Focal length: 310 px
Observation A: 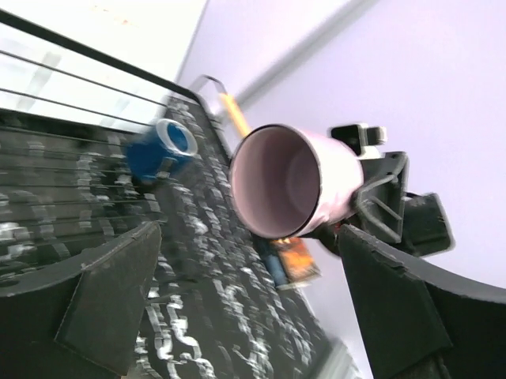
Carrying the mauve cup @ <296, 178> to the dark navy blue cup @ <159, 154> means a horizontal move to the left in the frame.
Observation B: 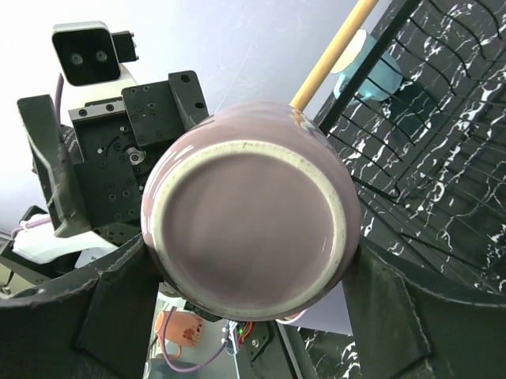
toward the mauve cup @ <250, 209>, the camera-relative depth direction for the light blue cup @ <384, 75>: closer
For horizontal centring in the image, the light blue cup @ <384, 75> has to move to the left.
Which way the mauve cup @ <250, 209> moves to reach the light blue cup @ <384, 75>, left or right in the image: right.
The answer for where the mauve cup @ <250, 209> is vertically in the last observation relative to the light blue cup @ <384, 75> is down.
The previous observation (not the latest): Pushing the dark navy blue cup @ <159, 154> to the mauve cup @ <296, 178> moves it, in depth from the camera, closer
